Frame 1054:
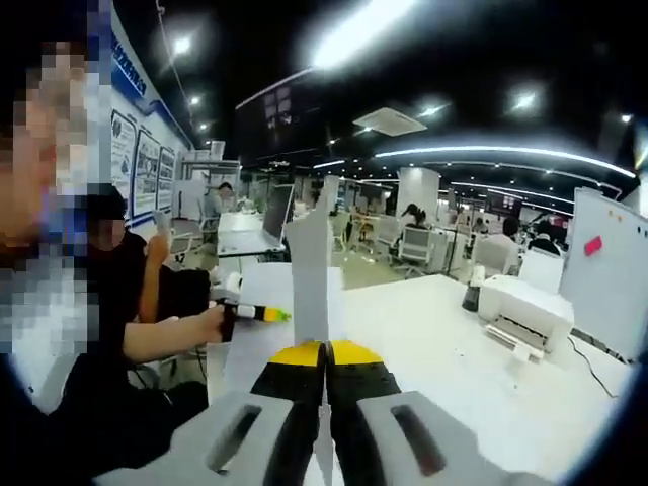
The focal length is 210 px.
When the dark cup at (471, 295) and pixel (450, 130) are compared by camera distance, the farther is pixel (450, 130).
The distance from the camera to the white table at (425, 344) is 0.5m.
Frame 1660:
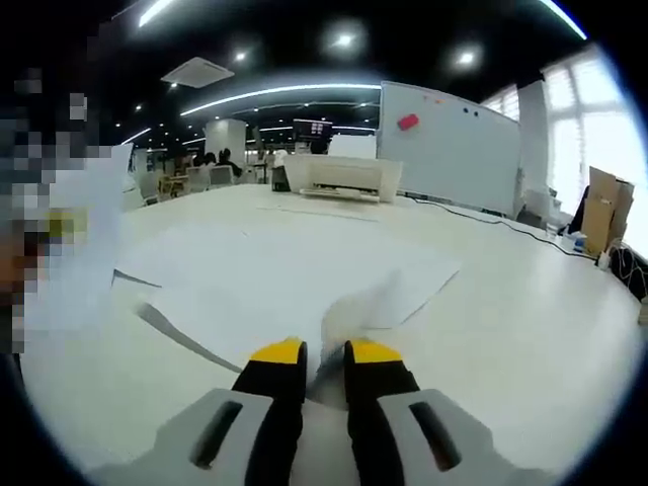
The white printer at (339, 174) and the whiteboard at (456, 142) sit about 0.7m from each other.
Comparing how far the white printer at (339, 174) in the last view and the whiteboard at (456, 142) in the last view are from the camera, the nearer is the white printer.
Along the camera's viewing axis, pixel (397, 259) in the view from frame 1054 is 3.8m out.
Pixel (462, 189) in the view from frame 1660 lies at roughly 0.9m from the camera.
